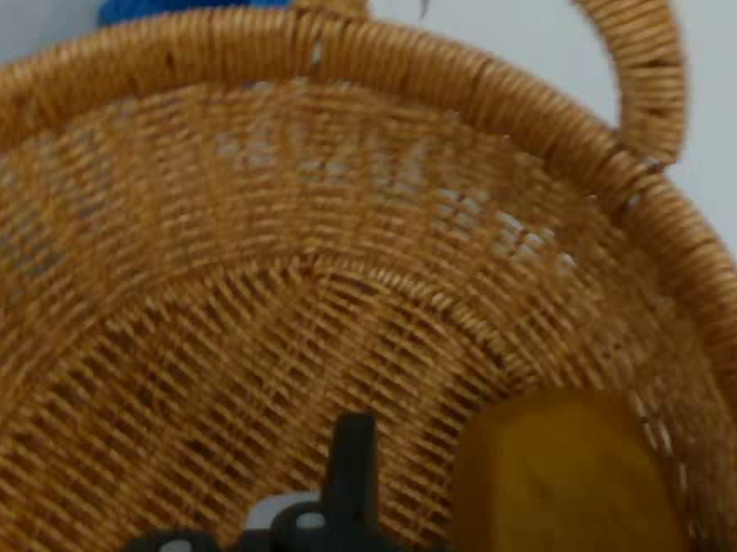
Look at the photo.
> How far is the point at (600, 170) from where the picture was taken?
about 0.269m
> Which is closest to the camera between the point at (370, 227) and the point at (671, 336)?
the point at (671, 336)
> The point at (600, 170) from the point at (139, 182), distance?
about 0.144m
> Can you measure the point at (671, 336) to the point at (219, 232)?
about 0.148m
